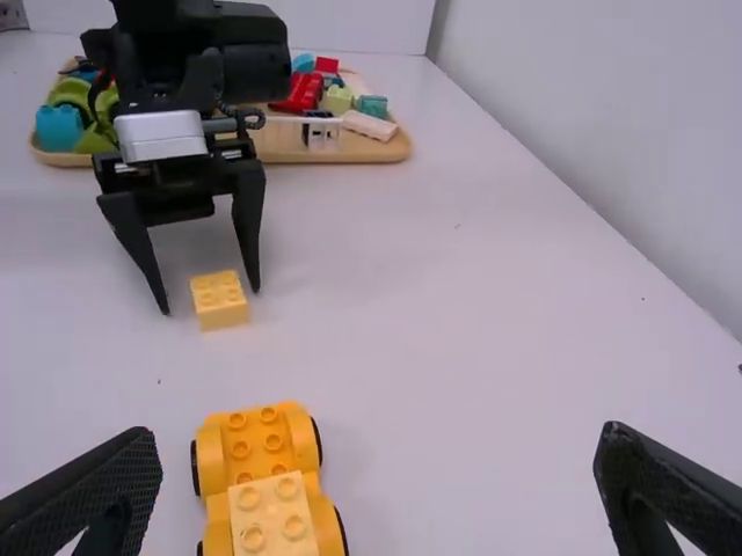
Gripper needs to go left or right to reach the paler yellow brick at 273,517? left
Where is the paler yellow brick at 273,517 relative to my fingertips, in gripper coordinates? left 4.1 cm / down 9.3 cm / forward 5.4 cm
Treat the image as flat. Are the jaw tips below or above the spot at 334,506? above
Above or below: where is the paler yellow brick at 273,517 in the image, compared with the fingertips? below
